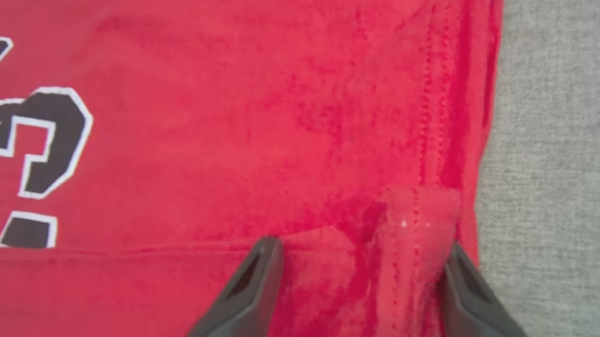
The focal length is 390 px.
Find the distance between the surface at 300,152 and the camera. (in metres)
Depth: 0.125 m.
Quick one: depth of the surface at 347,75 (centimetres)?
12.9 cm, roughly.
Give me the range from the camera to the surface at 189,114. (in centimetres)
14.2 cm, roughly.
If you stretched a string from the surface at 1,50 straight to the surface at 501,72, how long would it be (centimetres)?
About 22.5 cm.
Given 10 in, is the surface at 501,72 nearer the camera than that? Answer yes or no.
Yes.
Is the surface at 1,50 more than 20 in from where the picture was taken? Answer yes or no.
No.
